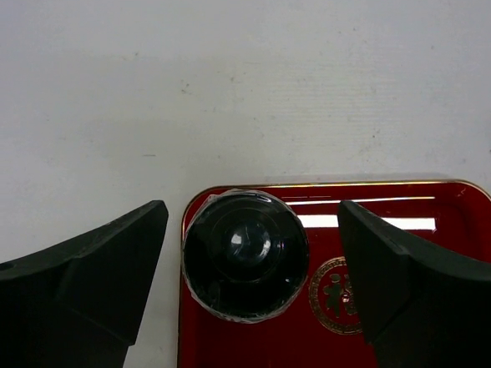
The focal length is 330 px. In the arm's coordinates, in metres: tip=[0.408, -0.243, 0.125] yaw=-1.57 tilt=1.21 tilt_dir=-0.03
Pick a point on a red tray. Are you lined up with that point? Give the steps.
Red tray: pixel (453, 214)
Going straight down, the gripper lands at: (250, 208)
Error right in the picture ~ 0.168 m
Error up in the picture ~ 0.019 m
Picture right, in the arm's axes = (cos(yaw), sin(yaw)) = (cos(-1.57), sin(-1.57)) = (0.001, -1.000)
Picture up, in the arm's axes = (-sin(yaw), cos(yaw)) = (1.000, 0.001)
Move = error right * picture right + error up * picture up = 0.168 * (0.001, -1.000) + 0.019 * (1.000, 0.001) = (0.019, -0.168) m
Target = tip + move = (0.408, -0.243) + (0.019, -0.168) = (0.427, -0.411) m
Distance to move = sqrt(0.019**2 + (-0.168)**2) = 0.169 m
Lined up (within 0.02 m)? 0.169 >= 0.02, so no
